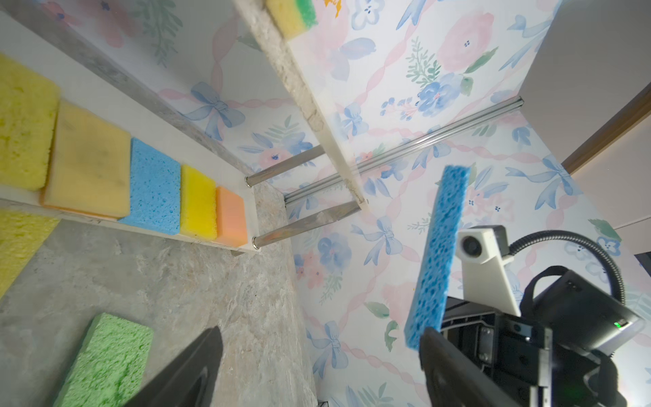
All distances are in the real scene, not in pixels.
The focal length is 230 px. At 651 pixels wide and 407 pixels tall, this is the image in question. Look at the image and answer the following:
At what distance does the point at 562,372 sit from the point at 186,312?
521 mm

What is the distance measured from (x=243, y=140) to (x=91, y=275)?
497 mm

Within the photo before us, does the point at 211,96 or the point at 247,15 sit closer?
the point at 247,15

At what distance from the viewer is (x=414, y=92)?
27.39 inches

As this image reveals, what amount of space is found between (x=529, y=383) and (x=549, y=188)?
0.77m

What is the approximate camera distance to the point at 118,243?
0.34 meters

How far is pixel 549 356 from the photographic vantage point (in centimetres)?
20.2

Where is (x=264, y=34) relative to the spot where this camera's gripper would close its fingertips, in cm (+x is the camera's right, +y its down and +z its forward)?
(-3.3, -14.8, 4.1)

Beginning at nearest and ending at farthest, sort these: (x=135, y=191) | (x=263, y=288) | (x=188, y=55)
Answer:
(x=135, y=191), (x=188, y=55), (x=263, y=288)

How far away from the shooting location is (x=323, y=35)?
0.50 meters

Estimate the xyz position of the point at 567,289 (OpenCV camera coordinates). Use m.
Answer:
(0.260, 0.078, 0.239)

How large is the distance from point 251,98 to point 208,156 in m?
0.20

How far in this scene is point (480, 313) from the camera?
0.22 m

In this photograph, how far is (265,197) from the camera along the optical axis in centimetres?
82.7

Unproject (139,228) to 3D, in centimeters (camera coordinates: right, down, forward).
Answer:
(-24.4, 2.4, 30.7)

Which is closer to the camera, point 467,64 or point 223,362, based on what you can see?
point 223,362

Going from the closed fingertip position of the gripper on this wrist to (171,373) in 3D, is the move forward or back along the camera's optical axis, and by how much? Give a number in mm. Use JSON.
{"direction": "back", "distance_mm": 26}

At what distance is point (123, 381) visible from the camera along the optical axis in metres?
0.27

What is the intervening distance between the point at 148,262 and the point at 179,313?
0.316ft

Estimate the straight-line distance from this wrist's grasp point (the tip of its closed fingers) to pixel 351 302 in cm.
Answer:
79.4

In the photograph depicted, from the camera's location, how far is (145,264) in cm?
36.3

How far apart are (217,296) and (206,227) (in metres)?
0.17

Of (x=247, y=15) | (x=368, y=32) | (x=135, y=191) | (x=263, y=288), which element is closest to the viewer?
(x=247, y=15)

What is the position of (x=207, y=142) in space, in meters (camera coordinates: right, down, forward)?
(-0.301, -0.166, 0.608)

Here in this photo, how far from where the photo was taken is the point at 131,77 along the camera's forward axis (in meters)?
0.47

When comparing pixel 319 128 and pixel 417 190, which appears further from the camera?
pixel 417 190

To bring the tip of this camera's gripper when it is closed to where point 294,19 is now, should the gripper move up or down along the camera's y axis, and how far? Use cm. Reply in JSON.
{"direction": "up", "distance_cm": 15.4}
